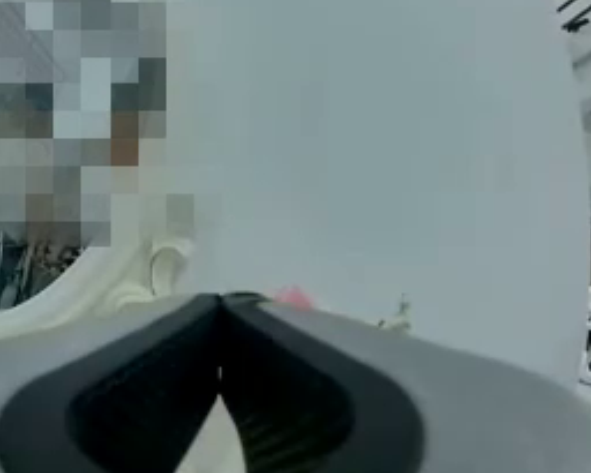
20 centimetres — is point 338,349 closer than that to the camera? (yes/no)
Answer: yes
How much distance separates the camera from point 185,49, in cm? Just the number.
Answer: 39.0
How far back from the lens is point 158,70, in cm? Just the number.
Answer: 39.1
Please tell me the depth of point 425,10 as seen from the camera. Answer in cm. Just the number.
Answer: 52.2
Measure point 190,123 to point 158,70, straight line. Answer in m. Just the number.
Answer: 0.091
